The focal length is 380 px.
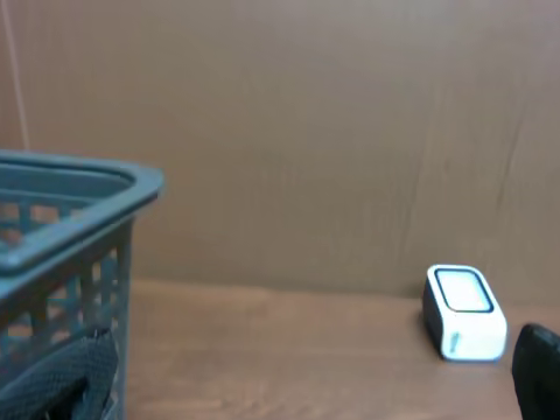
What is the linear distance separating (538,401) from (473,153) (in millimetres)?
577

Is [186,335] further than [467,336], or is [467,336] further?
[186,335]

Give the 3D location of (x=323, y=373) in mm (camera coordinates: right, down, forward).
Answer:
(56, 208, 477)

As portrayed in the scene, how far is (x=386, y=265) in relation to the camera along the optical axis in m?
0.654

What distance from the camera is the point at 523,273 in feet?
2.081

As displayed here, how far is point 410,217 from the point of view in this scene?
0.622 meters

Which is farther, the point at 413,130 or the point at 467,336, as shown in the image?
the point at 413,130

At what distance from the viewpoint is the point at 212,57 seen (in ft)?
1.894

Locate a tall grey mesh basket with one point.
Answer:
[39, 233]

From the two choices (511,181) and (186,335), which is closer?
(186,335)

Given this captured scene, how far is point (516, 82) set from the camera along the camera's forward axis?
53.7 cm

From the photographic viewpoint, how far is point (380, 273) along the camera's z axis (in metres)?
0.660

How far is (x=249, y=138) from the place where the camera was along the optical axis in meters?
0.610

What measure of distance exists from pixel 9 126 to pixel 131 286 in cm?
32.4

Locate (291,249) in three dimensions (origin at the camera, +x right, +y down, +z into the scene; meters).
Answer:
(0.021, 0.068, 0.662)

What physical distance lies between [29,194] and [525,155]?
645 mm

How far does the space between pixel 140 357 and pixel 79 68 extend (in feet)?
1.444

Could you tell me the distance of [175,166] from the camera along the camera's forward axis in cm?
63.8
